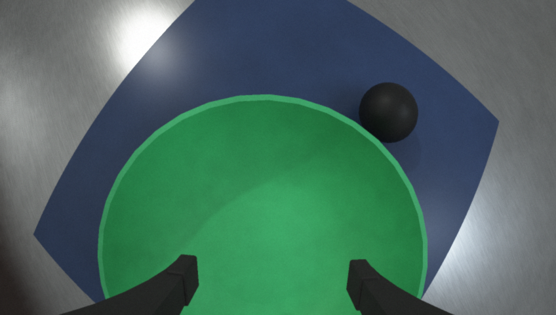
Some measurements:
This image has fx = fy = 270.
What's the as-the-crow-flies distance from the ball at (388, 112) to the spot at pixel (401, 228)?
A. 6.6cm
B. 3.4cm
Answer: A
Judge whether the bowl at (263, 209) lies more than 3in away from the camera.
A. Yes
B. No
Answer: A
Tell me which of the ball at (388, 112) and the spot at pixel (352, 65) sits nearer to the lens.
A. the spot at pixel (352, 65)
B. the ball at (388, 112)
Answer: B
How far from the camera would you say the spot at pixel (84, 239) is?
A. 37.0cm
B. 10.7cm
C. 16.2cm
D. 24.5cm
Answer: C
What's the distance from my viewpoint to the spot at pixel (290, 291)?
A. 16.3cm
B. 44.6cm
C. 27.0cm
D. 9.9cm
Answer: A
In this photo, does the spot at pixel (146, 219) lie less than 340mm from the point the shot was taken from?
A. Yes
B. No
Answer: A
